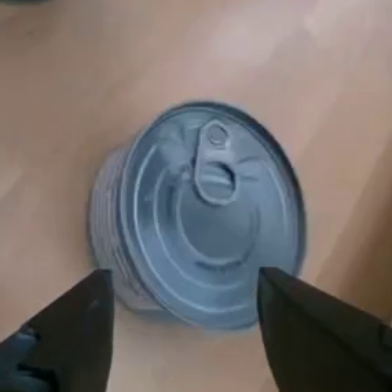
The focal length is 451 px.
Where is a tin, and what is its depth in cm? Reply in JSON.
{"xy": [207, 204], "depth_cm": 16.5}
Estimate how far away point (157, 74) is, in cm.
20.2
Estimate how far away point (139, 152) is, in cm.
15.5
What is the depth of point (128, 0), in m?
0.20
